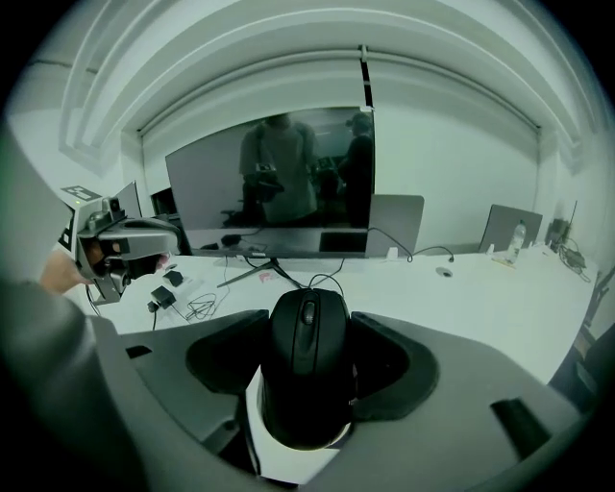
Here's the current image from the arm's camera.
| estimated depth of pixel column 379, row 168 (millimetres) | 452 |
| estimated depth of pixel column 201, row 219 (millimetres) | 411 |
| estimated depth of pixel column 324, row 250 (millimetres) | 392 |
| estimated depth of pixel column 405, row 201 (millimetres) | 423 |
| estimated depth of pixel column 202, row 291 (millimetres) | 434 |
